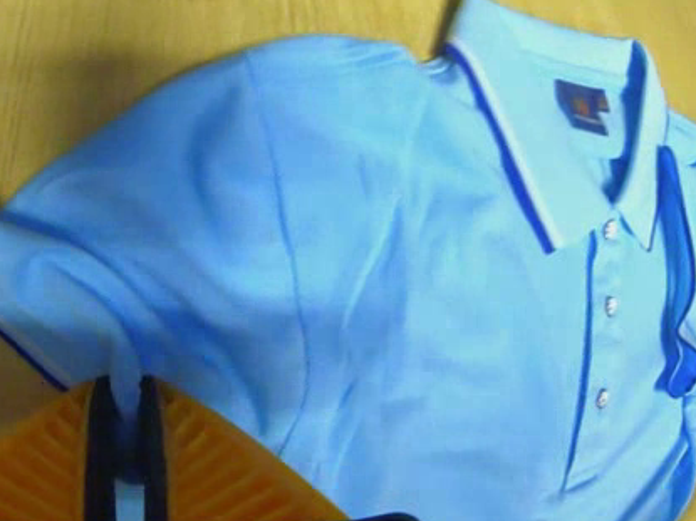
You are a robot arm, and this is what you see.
Can you tell if the spot at (x=59, y=495) is closer to the camera than the spot at (x=114, y=103)? (Y/N)
Y
The spot at (x=62, y=384) — depth?
about 12.7 centimetres
What distance separates the spot at (x=321, y=369) from the camera?
about 16.4 centimetres
camera distance: the spot at (x=537, y=218) less than the spot at (x=59, y=128)? (Y/N)
N
From this vantage point, how far off is the spot at (x=475, y=69)?
about 20.8 centimetres
what's the real distance the spot at (x=59, y=495) to the spot at (x=321, y=369)
about 9.2 centimetres
How far is the spot at (x=62, y=384) away from the spot at (x=537, y=218)?
about 18.8 centimetres
